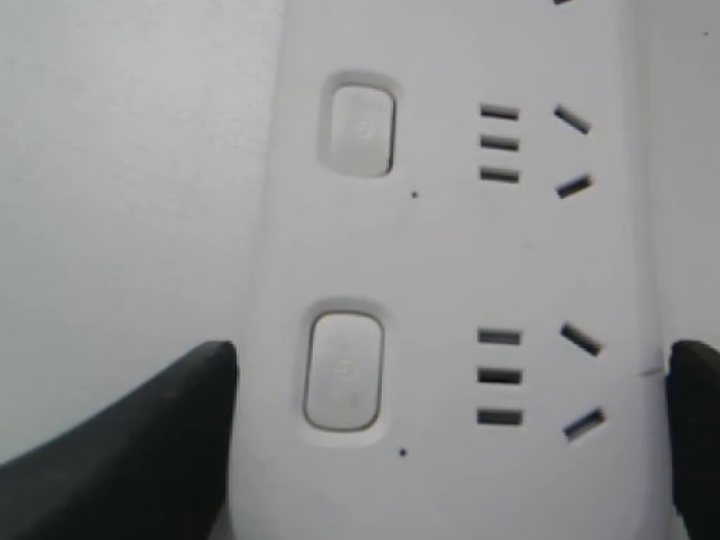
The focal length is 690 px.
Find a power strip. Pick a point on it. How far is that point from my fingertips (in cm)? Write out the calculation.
Where the fingertips would meet: at (458, 420), depth ~ 12.0 cm
Power strip: at (452, 418), depth ~ 10.9 cm
Forward = object depth - fingertip depth = 10.9 - 12.0 = -1.1 cm
Right of the fingertips ~ -0.1 cm
Down from the fingertips ~ -0.3 cm
Straight-line distance = sqrt(forward**2 + right**2 + down**2) = sqrt((-1.1)**2 + (-0.1)**2 + (-0.3)**2) = 1.1 cm
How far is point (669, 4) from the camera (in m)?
0.178
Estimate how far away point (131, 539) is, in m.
0.084
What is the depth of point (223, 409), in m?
0.112
